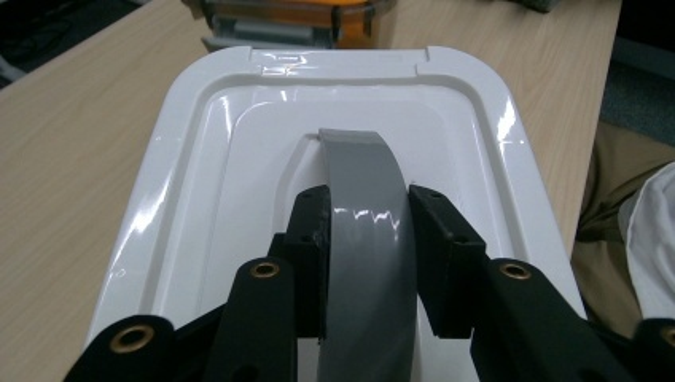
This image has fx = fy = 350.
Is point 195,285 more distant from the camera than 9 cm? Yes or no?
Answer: yes
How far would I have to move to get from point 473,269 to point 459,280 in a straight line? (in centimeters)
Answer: Around 0.4 cm.
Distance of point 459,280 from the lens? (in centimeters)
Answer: Close to 7.2 cm.
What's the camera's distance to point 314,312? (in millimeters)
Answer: About 75 mm.
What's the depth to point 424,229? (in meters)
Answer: 0.084 m from the camera.
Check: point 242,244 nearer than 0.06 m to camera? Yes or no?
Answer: no
